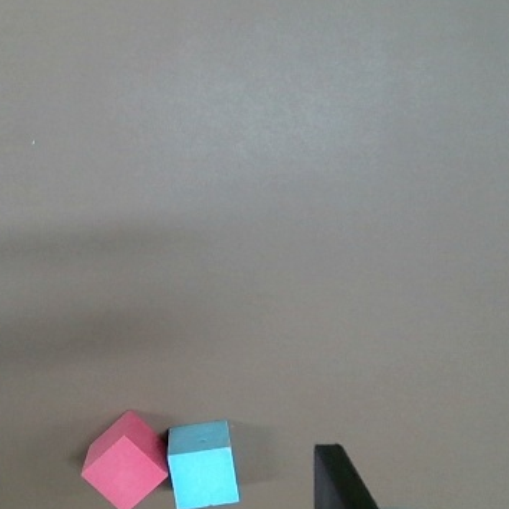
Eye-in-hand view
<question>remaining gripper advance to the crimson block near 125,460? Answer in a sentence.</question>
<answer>The forward offset of the crimson block near 125,460 from the gripper's fingertips along the tool axis is 34.3 cm.</answer>
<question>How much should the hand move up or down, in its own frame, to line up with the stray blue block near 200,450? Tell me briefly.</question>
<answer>Move 17.4 cm down.</answer>
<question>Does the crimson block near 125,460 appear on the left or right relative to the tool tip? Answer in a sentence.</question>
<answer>To grasp the crimson block near 125,460, the jaws have to slide left.</answer>
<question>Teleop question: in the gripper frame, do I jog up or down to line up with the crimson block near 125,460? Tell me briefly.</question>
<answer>The gripper should go down.</answer>
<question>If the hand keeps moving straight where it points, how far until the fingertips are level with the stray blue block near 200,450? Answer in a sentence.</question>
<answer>The approach-axis offset between the TCP and the stray blue block near 200,450 is 35.1 cm.</answer>
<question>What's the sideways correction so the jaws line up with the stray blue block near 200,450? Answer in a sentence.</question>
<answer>The left/right displacement of the stray blue block near 200,450 relative to the tool tip is 2.5 cm right.</answer>
